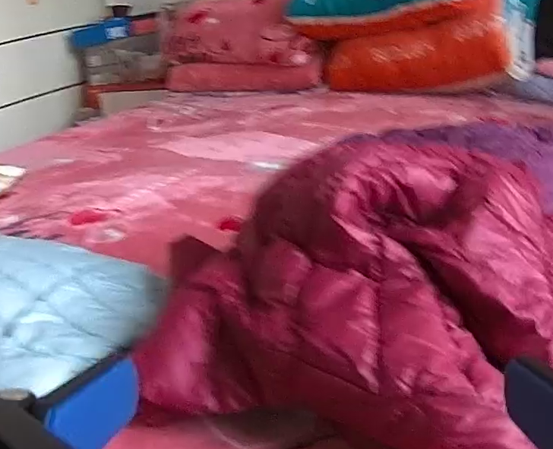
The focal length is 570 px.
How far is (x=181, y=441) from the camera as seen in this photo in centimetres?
37.3

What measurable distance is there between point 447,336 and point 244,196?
1.885 ft

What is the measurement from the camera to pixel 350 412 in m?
0.32

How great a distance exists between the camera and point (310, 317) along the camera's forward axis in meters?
0.35

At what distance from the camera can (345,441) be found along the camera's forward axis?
35.5cm

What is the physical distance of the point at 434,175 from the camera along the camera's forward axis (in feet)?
1.37

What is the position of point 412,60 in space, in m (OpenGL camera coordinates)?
(0.335, 0.413, -1.363)

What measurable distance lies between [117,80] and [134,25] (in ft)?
0.90

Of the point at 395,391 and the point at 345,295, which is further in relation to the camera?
the point at 345,295

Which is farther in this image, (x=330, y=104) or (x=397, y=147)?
(x=330, y=104)

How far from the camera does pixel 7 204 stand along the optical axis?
3.202 feet

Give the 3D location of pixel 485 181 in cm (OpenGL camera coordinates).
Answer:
(15.6, 3.3, -40.8)

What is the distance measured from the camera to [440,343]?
12.67 inches

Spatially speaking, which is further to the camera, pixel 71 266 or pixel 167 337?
pixel 71 266

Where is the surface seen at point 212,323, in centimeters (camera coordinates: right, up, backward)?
(-4.4, -6.7, -38.6)

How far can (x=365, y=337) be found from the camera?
33.2 centimetres

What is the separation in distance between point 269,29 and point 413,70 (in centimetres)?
47.4

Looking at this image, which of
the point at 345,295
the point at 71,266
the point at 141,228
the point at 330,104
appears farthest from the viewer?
the point at 330,104

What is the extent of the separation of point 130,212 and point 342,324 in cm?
57.9

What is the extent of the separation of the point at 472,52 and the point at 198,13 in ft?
3.15

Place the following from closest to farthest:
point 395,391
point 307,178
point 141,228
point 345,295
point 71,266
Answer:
point 395,391 → point 345,295 → point 307,178 → point 71,266 → point 141,228

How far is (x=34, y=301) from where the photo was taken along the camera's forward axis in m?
0.50

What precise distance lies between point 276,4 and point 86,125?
673 mm
